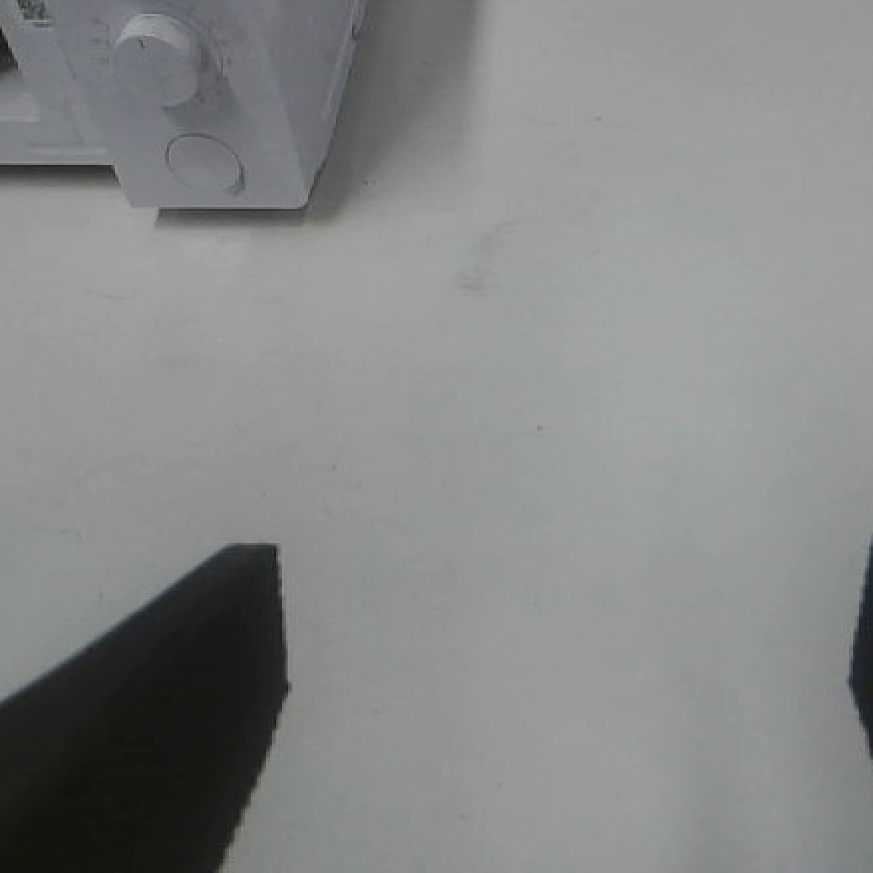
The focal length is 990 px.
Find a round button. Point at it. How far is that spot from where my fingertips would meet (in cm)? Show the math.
Where the fingertips would meet: at (569, 614), depth ~ 12.0 cm
Round button: at (203, 162), depth ~ 49.5 cm
Forward = object depth - fingertip depth = 49.5 - 12.0 = 37.5 cm
Right of the fingertips ~ -18.1 cm
Down from the fingertips ~ -12.8 cm
Total distance = sqrt(forward**2 + right**2 + down**2) = sqrt(37.5**2 + (-18.1)**2 + (-12.8)**2) = 43.6 cm
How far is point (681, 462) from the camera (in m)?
0.433
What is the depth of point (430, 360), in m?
0.472
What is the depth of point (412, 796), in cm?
34.2
